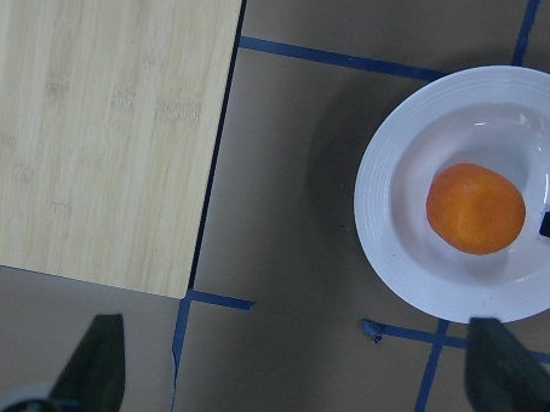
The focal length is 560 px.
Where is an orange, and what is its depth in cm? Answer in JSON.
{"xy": [476, 211], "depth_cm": 44.8}
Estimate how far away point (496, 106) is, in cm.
46.2
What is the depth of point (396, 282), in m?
0.492
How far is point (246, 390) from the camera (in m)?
0.544
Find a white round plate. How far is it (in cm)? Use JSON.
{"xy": [520, 122], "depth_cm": 47.2}
